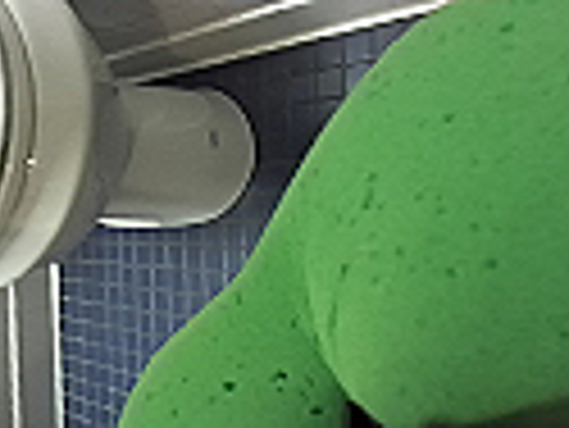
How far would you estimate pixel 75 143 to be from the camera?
1.247 feet

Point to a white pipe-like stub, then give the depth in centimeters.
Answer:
[179,152], 61.5 centimeters

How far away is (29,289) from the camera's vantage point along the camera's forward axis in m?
1.021

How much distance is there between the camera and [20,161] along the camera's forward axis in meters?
0.360

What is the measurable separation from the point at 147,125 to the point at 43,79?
22.5 centimetres

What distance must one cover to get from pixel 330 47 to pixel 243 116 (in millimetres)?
188

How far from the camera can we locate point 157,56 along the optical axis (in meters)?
0.791

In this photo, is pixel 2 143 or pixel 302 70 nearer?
pixel 2 143

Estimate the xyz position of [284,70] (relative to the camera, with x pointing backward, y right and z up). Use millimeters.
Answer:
(-707, 1, 254)

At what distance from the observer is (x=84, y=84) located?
372 mm

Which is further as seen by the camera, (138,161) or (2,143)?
(138,161)

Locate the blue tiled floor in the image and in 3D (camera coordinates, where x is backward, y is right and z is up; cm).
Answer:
(147, 307), at (-88.9, -29.7, -20.4)

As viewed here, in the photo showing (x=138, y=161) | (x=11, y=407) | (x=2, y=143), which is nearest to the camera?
(x=2, y=143)

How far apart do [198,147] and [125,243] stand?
39.4cm

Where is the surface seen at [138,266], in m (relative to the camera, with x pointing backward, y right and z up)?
(-0.897, -0.318, -0.115)

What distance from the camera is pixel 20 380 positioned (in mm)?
1005

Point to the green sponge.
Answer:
(512, 216)

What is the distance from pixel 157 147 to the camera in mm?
588

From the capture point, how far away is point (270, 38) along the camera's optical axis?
0.710m

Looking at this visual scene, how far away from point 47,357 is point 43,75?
3.071 ft
